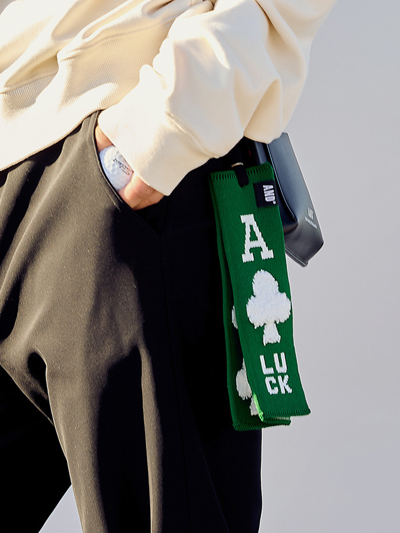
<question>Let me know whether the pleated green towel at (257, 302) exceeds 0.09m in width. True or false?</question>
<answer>False</answer>
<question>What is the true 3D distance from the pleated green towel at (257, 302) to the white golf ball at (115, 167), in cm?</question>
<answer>18.8cm</answer>
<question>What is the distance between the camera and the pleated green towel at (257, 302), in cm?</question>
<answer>88.5cm</answer>
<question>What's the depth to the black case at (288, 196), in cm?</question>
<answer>96.7cm</answer>
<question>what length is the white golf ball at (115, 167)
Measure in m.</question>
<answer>0.039m</answer>
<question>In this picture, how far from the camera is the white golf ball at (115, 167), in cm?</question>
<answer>84.4cm</answer>
